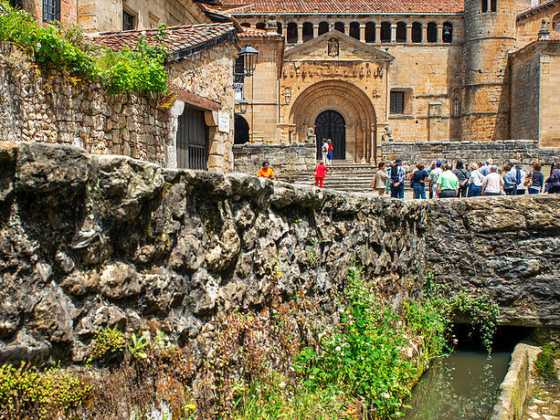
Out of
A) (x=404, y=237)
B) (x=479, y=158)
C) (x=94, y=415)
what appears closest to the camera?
(x=94, y=415)

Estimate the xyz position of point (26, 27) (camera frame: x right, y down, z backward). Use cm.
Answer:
(-350, -251, -844)

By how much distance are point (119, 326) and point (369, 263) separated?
3.83 metres

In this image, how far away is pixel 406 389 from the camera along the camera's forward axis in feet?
18.7

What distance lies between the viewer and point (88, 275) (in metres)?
2.62

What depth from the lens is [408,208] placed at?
7.78 metres

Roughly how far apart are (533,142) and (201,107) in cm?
2144

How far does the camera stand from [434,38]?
4499cm

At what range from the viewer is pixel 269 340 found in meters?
4.21

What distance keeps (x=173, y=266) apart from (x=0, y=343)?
1.18 metres

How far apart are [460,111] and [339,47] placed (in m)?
10.8

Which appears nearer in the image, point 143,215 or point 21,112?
point 143,215

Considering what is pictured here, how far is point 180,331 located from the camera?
324 centimetres

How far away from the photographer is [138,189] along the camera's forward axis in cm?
285

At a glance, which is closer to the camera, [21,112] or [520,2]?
[21,112]

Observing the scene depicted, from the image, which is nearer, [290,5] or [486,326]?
[486,326]

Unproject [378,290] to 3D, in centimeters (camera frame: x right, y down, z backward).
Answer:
(97, 80, -641)

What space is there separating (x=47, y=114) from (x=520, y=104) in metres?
38.5

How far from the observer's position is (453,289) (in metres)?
8.29

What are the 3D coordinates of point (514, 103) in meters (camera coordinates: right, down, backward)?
(15.16, -6.92, -43.12)

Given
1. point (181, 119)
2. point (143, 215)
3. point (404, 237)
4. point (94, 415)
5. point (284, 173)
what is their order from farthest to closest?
point (284, 173) → point (181, 119) → point (404, 237) → point (143, 215) → point (94, 415)

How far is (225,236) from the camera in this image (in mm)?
3764

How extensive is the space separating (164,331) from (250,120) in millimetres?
31161
